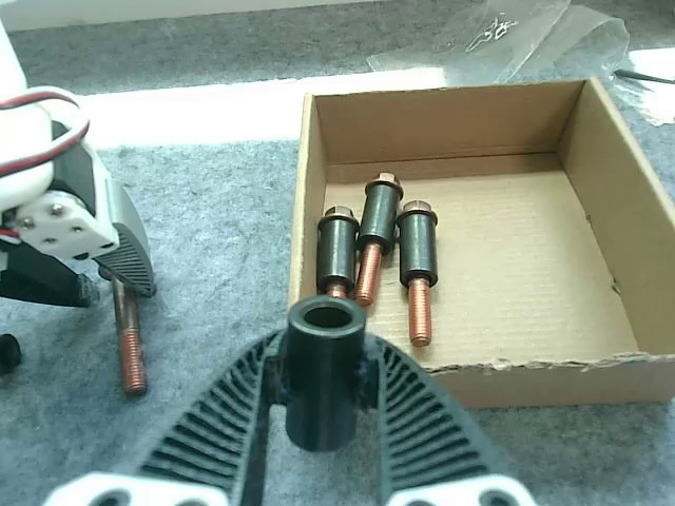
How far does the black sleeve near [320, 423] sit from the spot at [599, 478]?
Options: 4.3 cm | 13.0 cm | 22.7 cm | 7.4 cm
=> 13.0 cm
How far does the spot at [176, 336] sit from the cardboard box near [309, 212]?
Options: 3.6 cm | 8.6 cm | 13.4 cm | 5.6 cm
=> 8.6 cm
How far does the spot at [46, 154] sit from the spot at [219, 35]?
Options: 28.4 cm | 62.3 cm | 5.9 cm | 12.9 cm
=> 28.4 cm
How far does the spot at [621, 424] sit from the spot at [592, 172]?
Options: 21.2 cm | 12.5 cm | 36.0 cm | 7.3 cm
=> 12.5 cm
